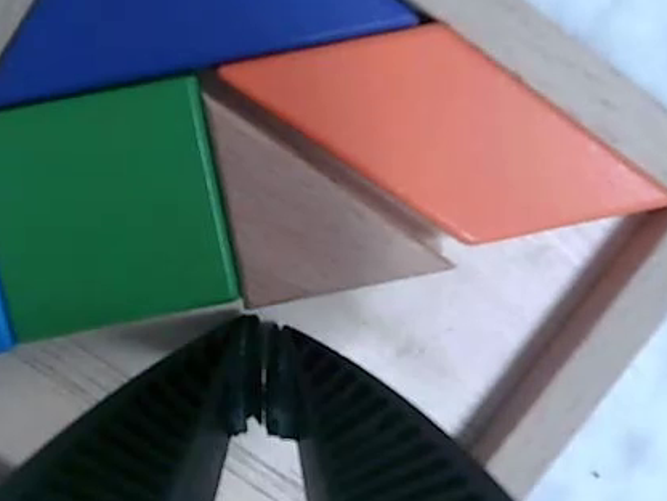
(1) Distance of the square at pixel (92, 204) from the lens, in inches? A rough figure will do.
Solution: roughly 4 in
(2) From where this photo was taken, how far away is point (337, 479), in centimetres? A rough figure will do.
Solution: roughly 9 cm
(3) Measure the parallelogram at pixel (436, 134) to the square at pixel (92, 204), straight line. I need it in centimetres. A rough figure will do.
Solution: roughly 5 cm
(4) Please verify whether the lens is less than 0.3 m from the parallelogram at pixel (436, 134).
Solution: yes
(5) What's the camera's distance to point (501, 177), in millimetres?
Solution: roughly 116 mm
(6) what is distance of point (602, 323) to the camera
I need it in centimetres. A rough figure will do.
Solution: roughly 12 cm
